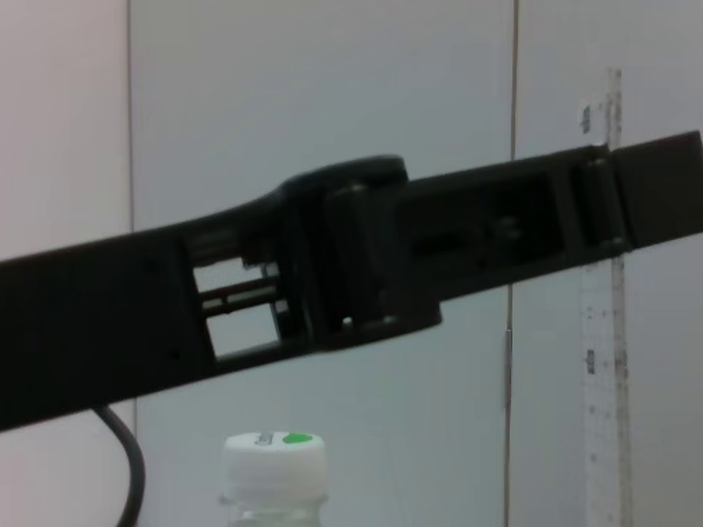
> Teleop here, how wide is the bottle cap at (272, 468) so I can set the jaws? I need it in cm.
3.1
